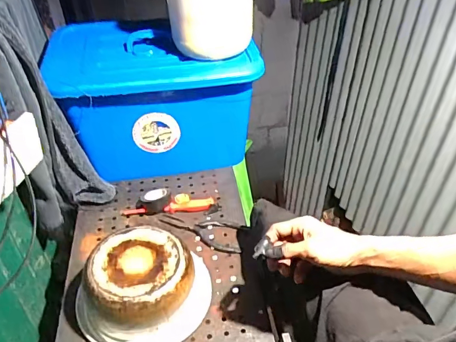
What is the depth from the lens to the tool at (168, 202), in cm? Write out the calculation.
Opposite edges: (122, 210), (214, 205)
True span across the line of sight: about 17.4 cm
Apparent span = sqrt((214 - 122)^2 + (210 - 205)^2) = 92 px
Focal length: about 400 px
Depth = focal length * true span / apparent span = 400 * 17.4 / 92 = 75.7 cm
